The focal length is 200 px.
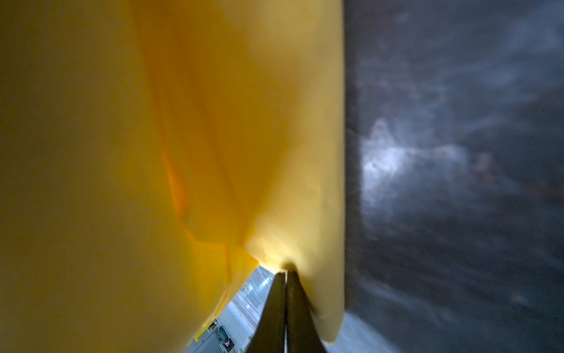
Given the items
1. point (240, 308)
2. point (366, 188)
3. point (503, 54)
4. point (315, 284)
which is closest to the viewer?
point (503, 54)

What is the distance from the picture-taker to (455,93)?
0.034 meters

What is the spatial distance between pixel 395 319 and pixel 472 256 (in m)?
0.040

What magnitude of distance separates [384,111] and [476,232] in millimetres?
30

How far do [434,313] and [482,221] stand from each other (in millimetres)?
33

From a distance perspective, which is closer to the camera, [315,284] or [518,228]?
[518,228]

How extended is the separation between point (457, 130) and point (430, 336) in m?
0.061

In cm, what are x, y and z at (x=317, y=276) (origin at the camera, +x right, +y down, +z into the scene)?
(1.2, 3.8, 7.5)

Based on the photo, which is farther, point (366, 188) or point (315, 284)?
point (315, 284)

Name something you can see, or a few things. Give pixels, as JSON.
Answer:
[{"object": "napkin", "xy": [213, 122]}]

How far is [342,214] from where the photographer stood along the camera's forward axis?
0.062 meters

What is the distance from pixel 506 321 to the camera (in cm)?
4.3

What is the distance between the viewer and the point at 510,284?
40 millimetres

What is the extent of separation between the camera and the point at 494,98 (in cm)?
3.1

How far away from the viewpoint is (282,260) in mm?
86

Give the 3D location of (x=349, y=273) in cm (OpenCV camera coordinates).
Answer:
(2.5, 3.7, 7.5)

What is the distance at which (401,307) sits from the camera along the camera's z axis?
64 millimetres

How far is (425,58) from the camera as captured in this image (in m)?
0.035
